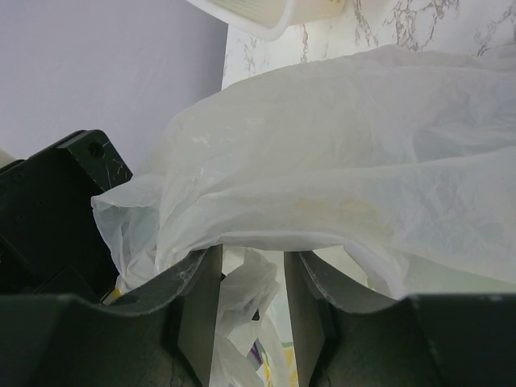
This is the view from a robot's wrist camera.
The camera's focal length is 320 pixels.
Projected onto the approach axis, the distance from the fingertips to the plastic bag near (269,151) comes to 1 in.
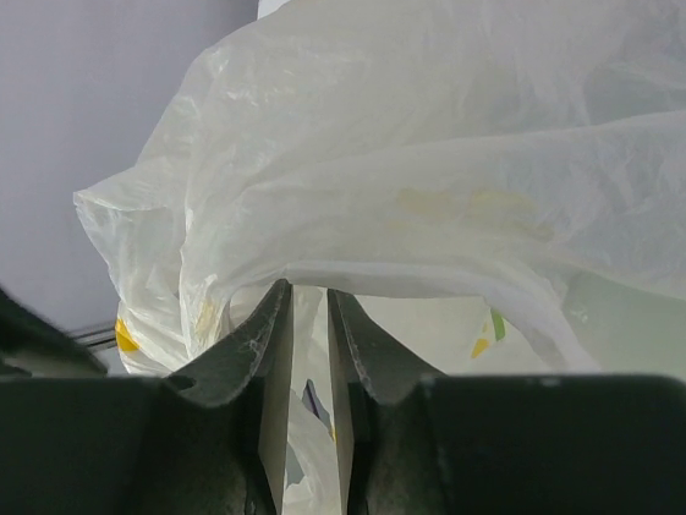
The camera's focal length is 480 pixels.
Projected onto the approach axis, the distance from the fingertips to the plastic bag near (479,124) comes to 4 in.
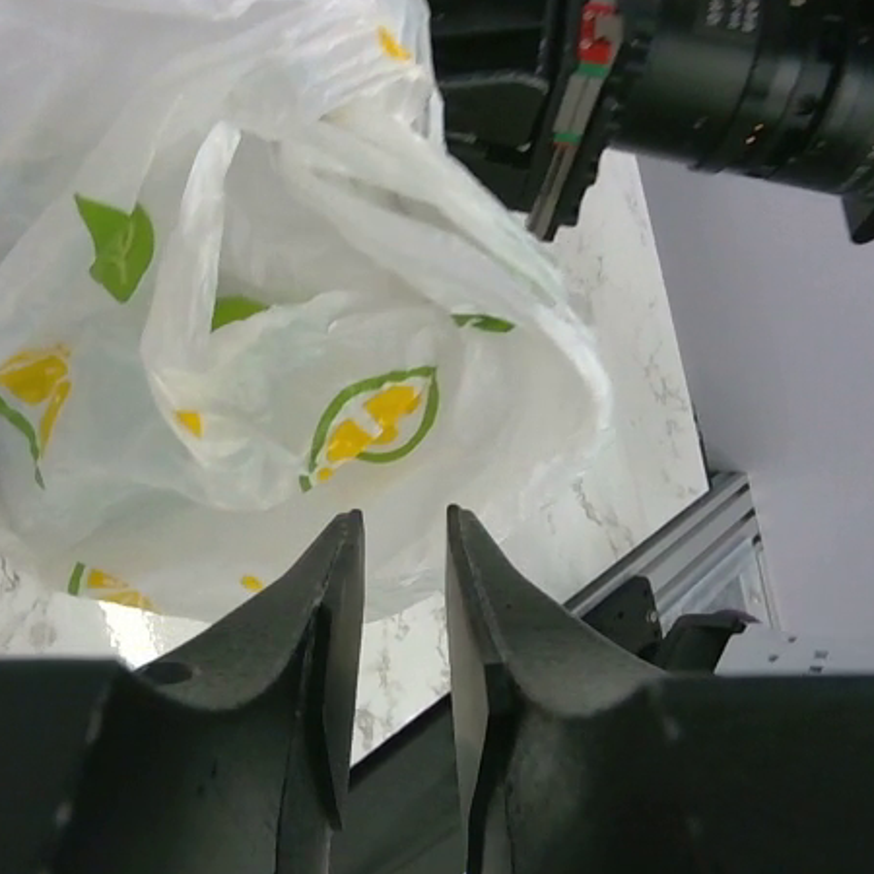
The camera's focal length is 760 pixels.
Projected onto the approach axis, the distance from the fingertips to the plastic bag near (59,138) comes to 4 in.
